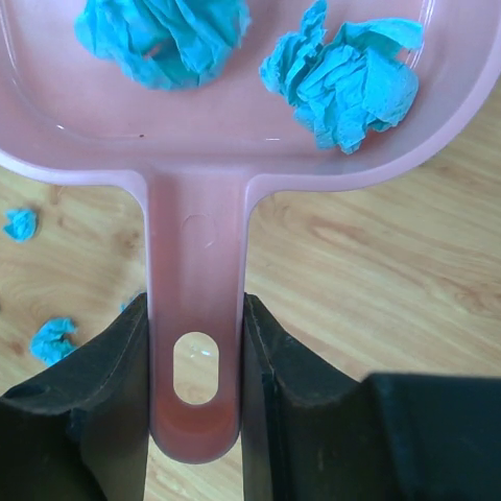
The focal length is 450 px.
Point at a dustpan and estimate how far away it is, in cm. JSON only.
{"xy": [204, 148], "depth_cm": 12.7}
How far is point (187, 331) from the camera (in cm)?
12.2
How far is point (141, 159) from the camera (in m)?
0.118
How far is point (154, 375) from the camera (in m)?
0.123
